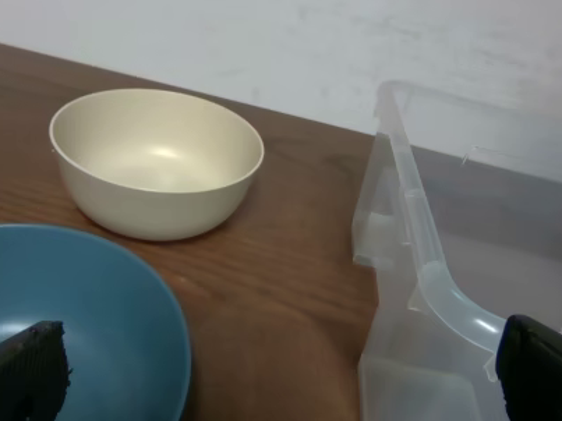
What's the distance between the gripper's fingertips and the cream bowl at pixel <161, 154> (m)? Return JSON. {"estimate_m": 0.365}
